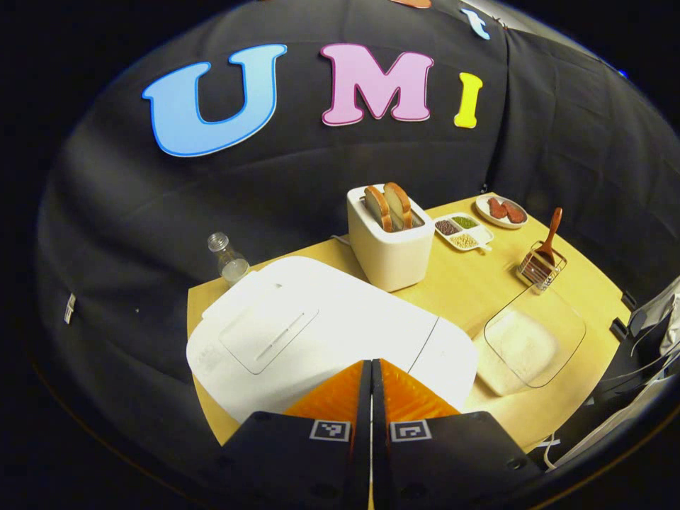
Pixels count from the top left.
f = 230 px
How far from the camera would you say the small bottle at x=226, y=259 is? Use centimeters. 38.2 cm.
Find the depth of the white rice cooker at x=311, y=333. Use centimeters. 19.6 cm.
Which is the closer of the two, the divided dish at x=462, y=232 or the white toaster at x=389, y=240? The white toaster.
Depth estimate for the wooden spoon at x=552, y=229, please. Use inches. 13.7 in.
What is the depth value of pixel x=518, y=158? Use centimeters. 62.5 cm.
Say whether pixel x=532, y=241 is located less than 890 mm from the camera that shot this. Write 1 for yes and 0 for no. 1
